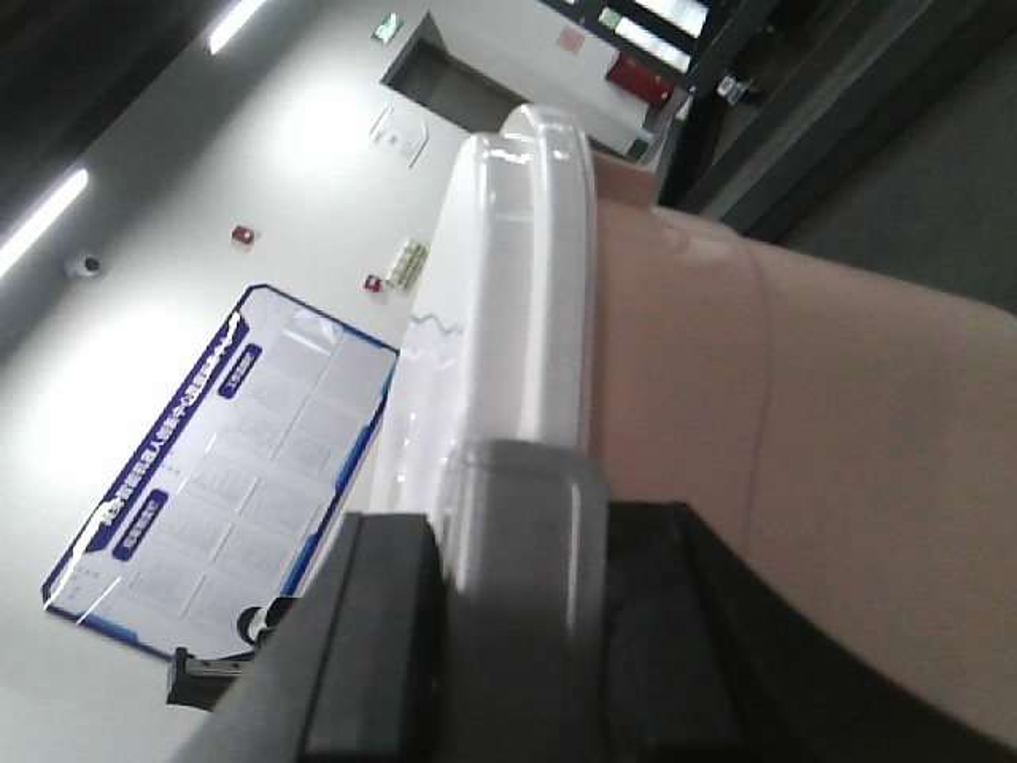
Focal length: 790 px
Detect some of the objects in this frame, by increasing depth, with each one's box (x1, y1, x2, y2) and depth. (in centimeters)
- beige fabric: [591, 157, 1017, 747], 15.0 cm
- blue white notice board: [43, 286, 397, 656], 261.6 cm

